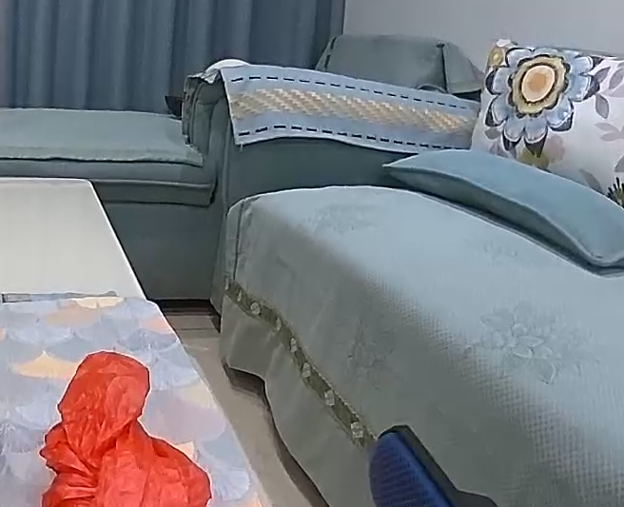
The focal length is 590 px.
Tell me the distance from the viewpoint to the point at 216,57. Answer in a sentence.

It's about 238 cm away.

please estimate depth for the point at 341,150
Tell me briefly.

Somewhere near 130 cm.

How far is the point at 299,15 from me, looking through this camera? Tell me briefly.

Approximately 248 cm.

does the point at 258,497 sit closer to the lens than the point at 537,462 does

yes

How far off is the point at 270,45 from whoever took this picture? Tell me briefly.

Estimated at 247 cm.

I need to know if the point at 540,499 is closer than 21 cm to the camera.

no

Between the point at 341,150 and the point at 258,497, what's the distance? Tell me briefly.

Straight line: 102 cm.

